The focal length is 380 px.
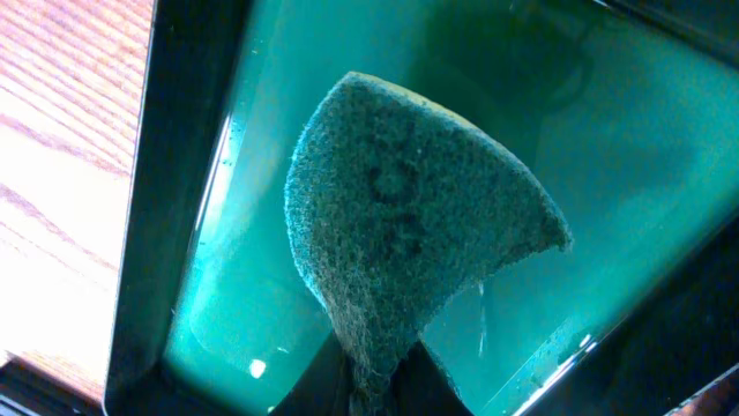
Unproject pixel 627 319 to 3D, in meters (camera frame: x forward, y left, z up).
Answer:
(0.143, -0.099, -0.043)

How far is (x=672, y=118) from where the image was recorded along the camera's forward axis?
114 millimetres

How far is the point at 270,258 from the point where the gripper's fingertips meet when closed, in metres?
0.090

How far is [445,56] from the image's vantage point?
0.122m

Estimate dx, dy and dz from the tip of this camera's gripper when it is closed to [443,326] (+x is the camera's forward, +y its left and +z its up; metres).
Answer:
(0.070, -0.033, -0.019)

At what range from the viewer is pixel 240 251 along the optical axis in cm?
17.4

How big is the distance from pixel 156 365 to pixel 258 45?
184mm

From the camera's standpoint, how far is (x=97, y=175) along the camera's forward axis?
180 mm

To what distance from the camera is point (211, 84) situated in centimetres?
13.3

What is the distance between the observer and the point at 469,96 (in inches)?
4.95

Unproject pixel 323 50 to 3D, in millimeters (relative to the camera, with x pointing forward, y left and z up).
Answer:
(130, 17, 55)

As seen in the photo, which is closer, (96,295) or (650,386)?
(650,386)

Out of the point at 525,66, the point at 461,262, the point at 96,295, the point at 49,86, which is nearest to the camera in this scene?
the point at 461,262

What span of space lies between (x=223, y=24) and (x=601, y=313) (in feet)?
0.570

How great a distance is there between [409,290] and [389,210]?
0.016 metres

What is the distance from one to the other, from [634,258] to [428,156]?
4.23 inches

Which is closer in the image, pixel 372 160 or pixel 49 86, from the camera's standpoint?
pixel 372 160

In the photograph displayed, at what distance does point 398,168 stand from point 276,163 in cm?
8.9

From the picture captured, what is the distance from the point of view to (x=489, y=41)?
0.386 ft

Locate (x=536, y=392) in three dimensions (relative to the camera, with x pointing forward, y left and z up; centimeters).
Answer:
(16.7, -7.4, -8.3)

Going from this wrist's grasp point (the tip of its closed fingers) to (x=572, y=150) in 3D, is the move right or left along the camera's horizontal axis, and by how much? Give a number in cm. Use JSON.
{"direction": "right", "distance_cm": 6.7}

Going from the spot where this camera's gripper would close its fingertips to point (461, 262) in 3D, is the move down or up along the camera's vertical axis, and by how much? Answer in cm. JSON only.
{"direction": "up", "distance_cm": 2.3}

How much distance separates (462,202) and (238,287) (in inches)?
5.64

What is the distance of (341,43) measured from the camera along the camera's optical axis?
12.8 cm

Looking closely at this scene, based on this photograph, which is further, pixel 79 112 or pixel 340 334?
pixel 79 112

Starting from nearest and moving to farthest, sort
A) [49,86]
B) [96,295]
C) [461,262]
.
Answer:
[461,262]
[49,86]
[96,295]

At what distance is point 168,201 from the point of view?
0.147 meters
